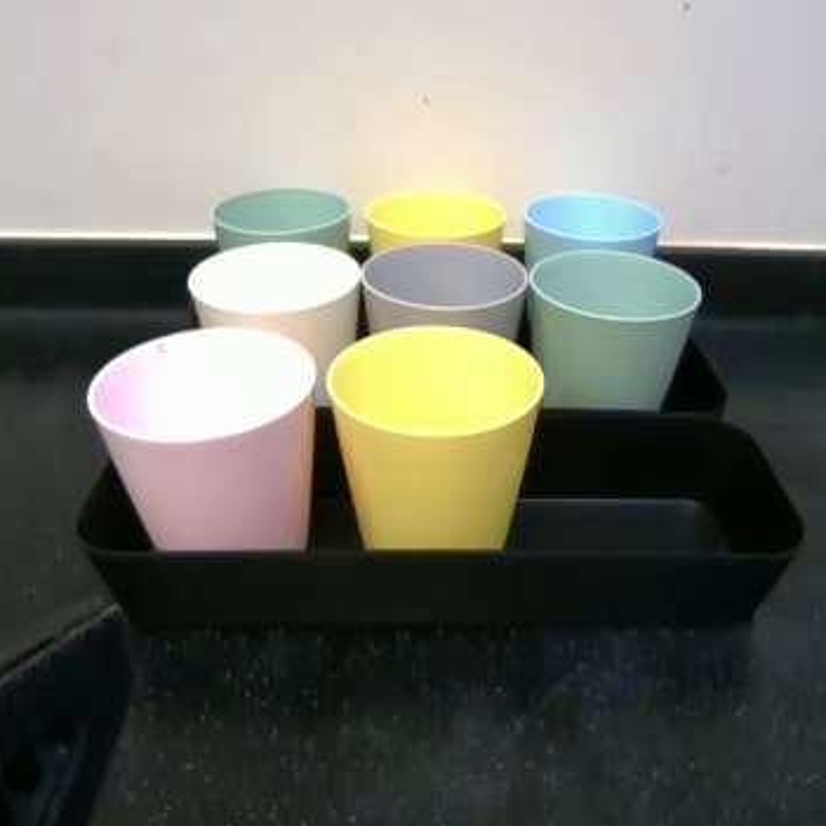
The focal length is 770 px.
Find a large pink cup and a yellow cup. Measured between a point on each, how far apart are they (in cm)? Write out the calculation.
Large pink cup: pixel (198, 401), depth ≈ 28.1 cm
Yellow cup: pixel (434, 387), depth ≈ 29.3 cm
Offset across the image ≈ 8.7 cm
Depth offset = 29.3 - 28.1 = 1.2 cm
Straight-line distance = sqrt(offset across the image^2 + depth offset^2) = sqrt(8.7^2 + 1.2^2) = 8.8 cm
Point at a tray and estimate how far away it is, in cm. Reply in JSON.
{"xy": [660, 525], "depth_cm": 33.1}
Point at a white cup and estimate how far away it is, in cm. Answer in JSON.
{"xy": [276, 285], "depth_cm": 35.3}
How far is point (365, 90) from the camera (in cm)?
42.8
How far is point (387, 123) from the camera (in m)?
0.437
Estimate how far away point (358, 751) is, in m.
0.242
